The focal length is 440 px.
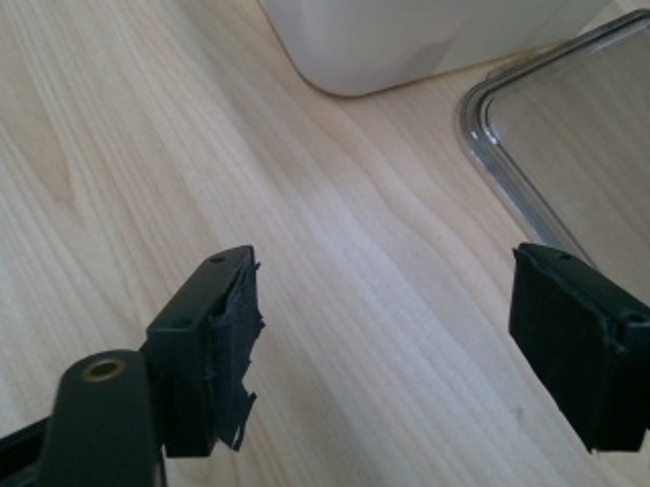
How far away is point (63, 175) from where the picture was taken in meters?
0.166

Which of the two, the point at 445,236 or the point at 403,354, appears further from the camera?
the point at 445,236

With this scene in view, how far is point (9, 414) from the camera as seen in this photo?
0.137 metres

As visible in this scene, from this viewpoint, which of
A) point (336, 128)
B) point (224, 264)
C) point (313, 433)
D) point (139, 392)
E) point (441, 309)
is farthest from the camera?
point (336, 128)

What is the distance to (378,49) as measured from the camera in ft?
0.569

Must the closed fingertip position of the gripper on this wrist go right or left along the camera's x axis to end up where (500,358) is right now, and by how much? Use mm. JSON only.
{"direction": "right", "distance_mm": 56}

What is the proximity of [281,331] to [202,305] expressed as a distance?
0.292 feet

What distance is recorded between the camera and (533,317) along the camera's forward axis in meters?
0.088

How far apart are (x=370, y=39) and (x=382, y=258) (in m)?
0.085

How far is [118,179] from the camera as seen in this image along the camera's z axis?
0.170m

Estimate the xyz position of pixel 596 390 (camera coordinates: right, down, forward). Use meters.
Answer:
(0.044, 0.024, 0.068)

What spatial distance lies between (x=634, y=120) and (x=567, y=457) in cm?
18.8

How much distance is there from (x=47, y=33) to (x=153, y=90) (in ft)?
0.158

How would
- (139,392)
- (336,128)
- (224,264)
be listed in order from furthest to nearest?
(336,128), (224,264), (139,392)

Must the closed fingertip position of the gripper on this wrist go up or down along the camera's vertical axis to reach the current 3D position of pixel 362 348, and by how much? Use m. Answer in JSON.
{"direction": "down", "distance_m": 0.033}

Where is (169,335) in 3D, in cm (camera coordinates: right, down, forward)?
(-2.3, 1.4, 6.8)

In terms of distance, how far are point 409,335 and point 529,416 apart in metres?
0.057

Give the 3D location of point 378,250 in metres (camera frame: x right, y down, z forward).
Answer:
(0.022, 0.003, 0.180)

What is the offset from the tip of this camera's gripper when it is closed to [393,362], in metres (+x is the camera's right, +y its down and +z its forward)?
(0.011, 0.038, 0.053)

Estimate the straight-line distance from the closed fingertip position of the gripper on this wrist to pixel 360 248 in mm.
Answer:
67

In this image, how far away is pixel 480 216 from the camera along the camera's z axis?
0.196 metres

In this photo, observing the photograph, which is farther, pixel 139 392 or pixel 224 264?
pixel 224 264

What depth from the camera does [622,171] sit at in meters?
0.223

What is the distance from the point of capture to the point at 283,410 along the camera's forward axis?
5.97 inches

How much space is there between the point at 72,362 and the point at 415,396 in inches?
4.62

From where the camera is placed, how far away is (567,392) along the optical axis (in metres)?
0.077
